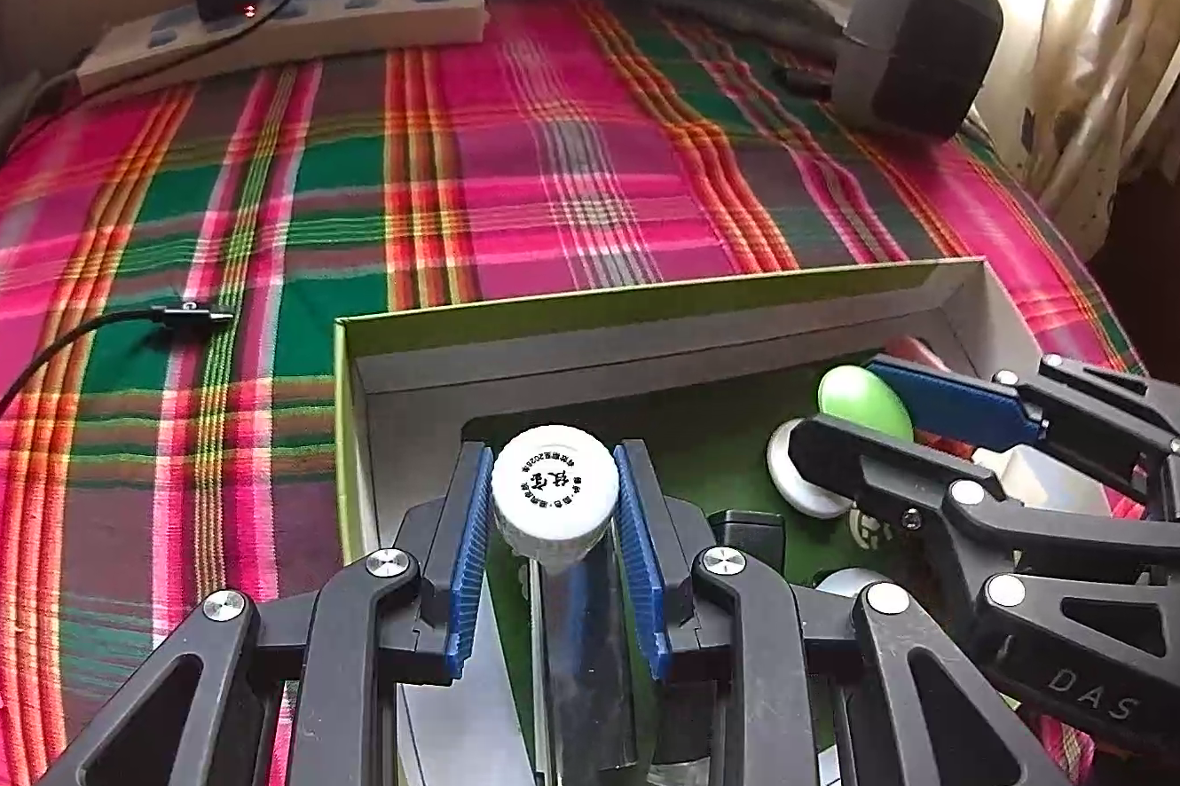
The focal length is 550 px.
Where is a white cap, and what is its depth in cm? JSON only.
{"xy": [551, 480], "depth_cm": 10.6}
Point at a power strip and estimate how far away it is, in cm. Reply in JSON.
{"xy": [423, 7], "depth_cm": 26.5}
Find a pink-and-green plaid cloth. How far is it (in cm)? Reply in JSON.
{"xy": [610, 144], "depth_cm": 23.6}
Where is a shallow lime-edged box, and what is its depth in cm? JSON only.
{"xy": [418, 376], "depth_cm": 14.3}
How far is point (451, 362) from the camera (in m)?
0.14
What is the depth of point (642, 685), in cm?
10.8
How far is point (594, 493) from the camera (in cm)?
10.5
